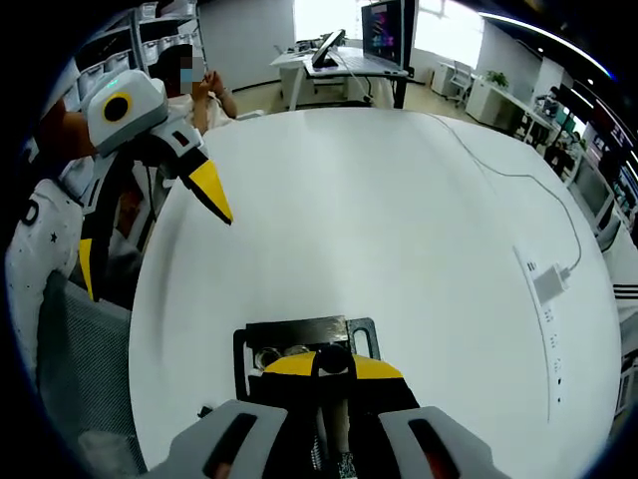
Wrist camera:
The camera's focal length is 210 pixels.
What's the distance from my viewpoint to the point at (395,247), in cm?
Roughly 23.3 cm.

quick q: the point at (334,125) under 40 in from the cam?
Yes.

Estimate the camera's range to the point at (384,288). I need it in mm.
Roughly 209 mm.

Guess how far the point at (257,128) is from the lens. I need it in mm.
Roughly 397 mm.

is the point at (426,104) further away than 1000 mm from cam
Yes.

